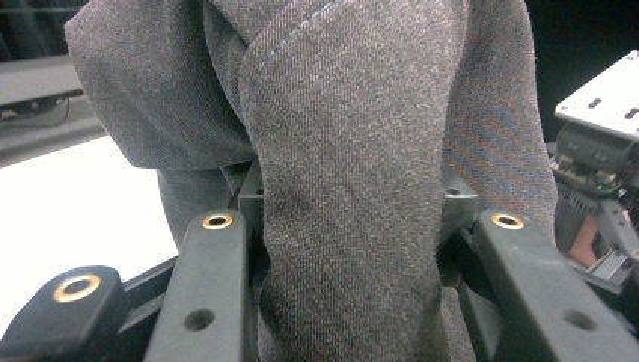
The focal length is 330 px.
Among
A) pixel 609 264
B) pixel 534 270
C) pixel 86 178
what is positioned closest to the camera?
pixel 534 270

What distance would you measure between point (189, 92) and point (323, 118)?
4.8 cm

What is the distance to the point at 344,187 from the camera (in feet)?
0.229

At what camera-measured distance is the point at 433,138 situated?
7.4cm

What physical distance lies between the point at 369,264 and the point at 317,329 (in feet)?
0.061

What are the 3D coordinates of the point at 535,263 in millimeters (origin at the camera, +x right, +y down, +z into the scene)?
(42, 16, 64)

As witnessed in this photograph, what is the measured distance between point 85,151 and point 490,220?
468 mm

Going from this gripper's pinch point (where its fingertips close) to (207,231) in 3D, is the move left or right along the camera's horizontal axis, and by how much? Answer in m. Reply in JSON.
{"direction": "left", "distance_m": 0.035}

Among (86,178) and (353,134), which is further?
(86,178)

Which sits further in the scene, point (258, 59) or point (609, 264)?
point (609, 264)

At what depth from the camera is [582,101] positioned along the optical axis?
0.248m

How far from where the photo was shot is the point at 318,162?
0.228 ft

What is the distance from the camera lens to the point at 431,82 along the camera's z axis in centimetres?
7.3

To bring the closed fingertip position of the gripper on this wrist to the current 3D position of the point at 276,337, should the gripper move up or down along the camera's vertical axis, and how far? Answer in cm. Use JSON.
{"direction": "down", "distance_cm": 3.3}

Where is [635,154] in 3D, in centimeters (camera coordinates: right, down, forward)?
(21.7, -1.8, 22.3)

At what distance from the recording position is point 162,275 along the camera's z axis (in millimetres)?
73

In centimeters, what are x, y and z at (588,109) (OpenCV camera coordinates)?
(20.0, -5.3, 24.1)

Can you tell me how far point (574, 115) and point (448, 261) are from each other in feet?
0.758

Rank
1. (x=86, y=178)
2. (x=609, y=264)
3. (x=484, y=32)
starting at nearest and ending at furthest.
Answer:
(x=484, y=32) → (x=609, y=264) → (x=86, y=178)

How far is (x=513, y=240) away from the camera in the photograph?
7.0 cm

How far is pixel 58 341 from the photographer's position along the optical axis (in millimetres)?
47

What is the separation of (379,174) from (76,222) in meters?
0.325

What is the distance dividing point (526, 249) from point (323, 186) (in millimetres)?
44

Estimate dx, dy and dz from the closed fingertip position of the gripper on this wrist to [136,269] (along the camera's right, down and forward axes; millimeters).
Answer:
(-157, 69, 150)

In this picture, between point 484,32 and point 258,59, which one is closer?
point 258,59

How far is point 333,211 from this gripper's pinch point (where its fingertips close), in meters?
0.042

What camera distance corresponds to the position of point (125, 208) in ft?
1.037
